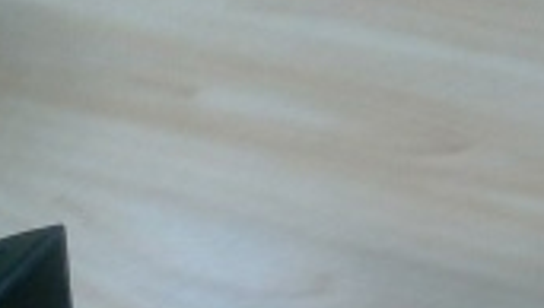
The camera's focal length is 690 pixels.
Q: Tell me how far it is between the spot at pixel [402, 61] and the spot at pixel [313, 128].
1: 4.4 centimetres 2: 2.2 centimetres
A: 1
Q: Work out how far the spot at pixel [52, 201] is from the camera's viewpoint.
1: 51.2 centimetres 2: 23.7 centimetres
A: 2
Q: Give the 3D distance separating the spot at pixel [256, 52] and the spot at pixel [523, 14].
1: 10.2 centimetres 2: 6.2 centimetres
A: 1
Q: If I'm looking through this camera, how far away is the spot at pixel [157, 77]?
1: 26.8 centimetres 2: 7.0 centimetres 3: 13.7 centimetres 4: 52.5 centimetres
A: 1
